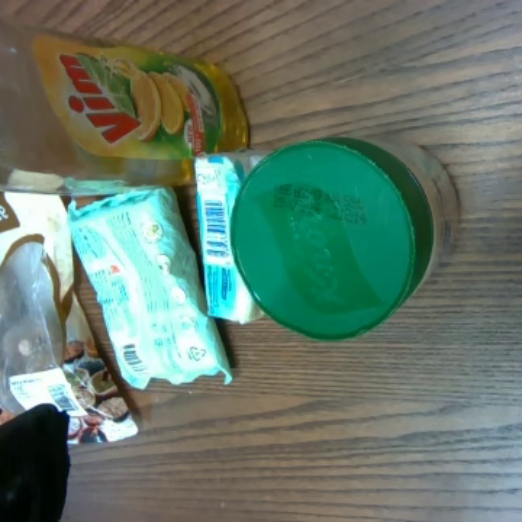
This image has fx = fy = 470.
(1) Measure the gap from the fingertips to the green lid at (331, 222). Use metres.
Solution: 0.071 metres
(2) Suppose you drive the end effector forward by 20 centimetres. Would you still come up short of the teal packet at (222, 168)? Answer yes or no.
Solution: No
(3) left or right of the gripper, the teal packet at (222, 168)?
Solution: Left
